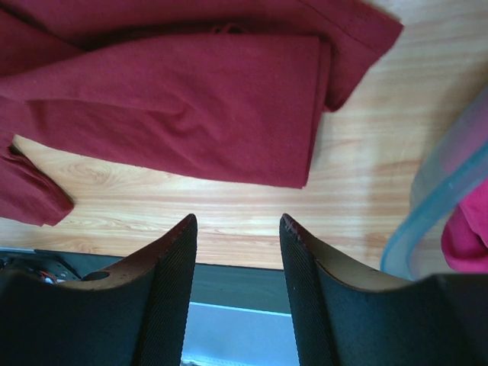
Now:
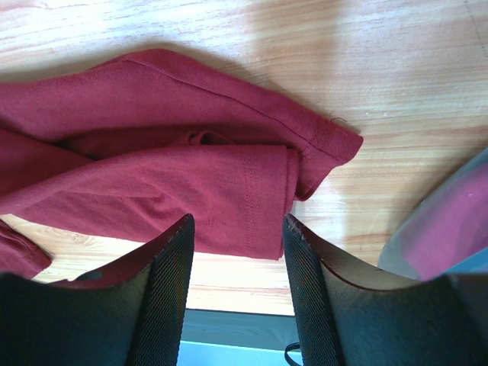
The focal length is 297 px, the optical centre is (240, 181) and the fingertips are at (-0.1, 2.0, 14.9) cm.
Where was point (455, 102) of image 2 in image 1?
out of view
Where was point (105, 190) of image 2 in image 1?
[127, 99]
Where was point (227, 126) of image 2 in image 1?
[255, 18]
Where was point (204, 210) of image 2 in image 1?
[227, 124]
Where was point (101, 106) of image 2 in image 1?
out of view
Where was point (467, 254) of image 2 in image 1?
out of view
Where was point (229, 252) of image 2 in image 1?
[252, 180]
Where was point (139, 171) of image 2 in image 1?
[162, 74]
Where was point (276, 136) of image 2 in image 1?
[308, 26]
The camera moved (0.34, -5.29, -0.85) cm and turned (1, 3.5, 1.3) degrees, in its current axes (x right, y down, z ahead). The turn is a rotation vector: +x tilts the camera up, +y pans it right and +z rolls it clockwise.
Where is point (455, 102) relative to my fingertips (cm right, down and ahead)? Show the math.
Same point in image 1: out of view, so can't triangulate
Depth ≈ 14.2 cm
Right of the camera ≈ 10.5 cm
Down from the camera ≈ -3.9 cm
Offset = (right, down, depth) - fingertips = (10.5, -3.9, 14.2) - (-0.1, 2.0, 14.9) = (10.6, -5.9, -0.7) cm
Would the fingertips close on that exact spot? no
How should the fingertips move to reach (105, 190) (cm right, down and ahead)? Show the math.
Same point in image 1: (127, 99)
Lens distortion: small
Without the rotation = (127, 99) rotated by (-1, -3.5, -1.3) degrees = (104, 105)
Disparity in y = 105 - 190 = -85 px
Pixels from centre = 105 - 181 = -76 px
Depth = (focal length · move down - pixels from centre · move ahead) / disparity = (297 · (-5.29) - (-76) · (-0.85)) / (-85) = (-1571.13 - 64.6) / (-85) = -1635.73 / (-85) = 19.2 cm
Right of the camera = (x - centre x) · depth / focal length = (105 - 240) · 19.2 / 297 = -8.7 cm
Down from the camera = (y - centre y) · depth / focal length = (190 - 181) · 19.2 / 297 = 0.6 cm
Offset = (right, down, depth) - fingertips = (-8.7, 0.6, 19.2) - (-0.1, 2.0, 14.9) = (-8.6, -1.4, 4.3) cm
Would the fingertips close on that exact spot? no
